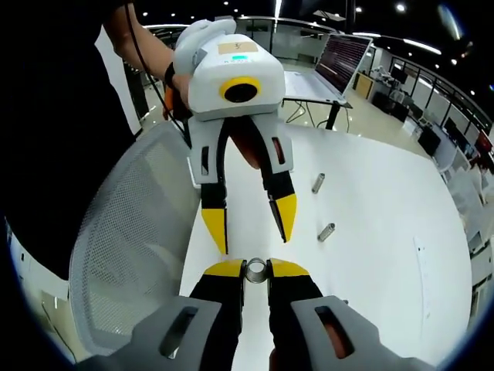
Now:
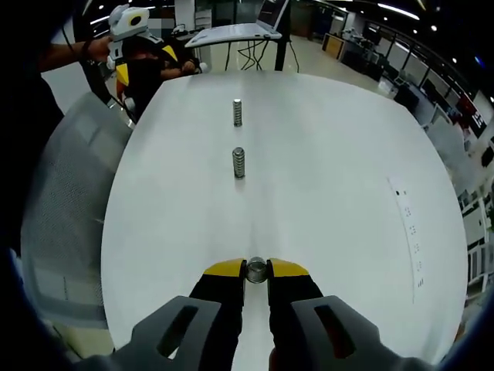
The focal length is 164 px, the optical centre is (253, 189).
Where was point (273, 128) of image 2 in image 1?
[340, 197]
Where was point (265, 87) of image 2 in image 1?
[328, 151]
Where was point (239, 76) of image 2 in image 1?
[304, 136]
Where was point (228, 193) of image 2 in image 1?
[312, 252]
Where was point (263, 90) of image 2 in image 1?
[327, 155]
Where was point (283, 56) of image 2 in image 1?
[336, 113]
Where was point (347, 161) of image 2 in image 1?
[388, 227]
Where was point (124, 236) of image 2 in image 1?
hidden
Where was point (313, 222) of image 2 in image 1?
[365, 274]
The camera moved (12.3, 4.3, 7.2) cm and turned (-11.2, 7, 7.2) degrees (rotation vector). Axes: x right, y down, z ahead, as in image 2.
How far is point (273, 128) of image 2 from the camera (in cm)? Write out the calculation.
Match in image 1: (340, 197)
Lens distortion: too large to triangulate
Depth ≈ 30.5 cm
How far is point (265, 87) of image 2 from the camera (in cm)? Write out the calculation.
Match in image 1: (328, 151)
Lens distortion: too large to triangulate
Depth ≈ 38.7 cm
